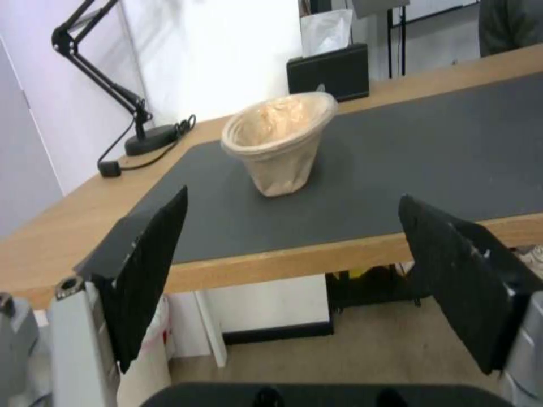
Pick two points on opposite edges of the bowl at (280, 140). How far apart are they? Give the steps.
True size ≈ 14.3 cm
Edges: (247, 169), (332, 97)
Apparent size = √((332 - 247)² + (169 - 97)²) = 111 px
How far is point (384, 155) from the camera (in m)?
0.387
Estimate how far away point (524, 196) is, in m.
0.253
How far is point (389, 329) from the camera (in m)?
1.152
